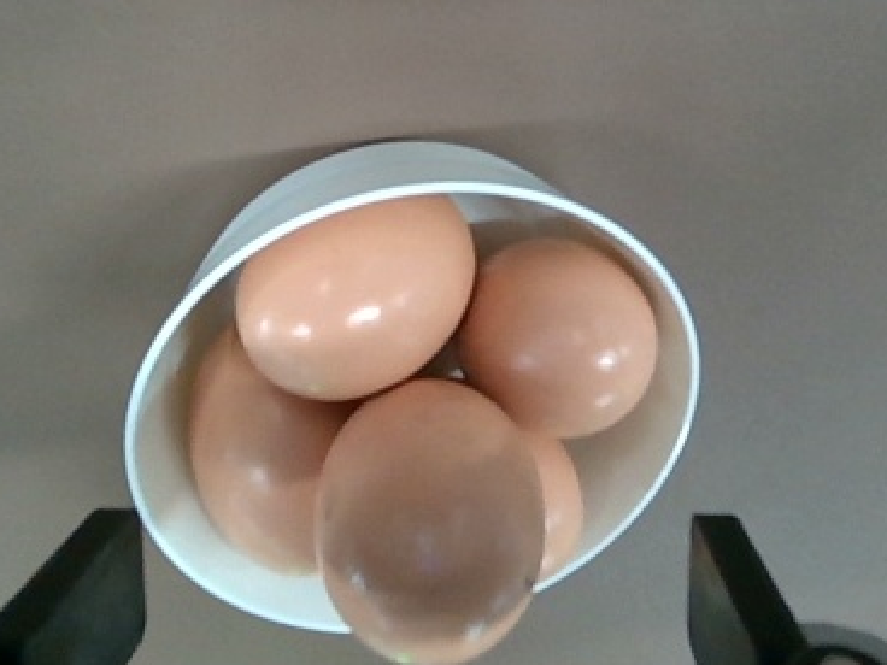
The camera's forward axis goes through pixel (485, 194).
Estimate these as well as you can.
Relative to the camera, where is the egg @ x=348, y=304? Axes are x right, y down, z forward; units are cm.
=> (-2.5, 2.0, 16.9)
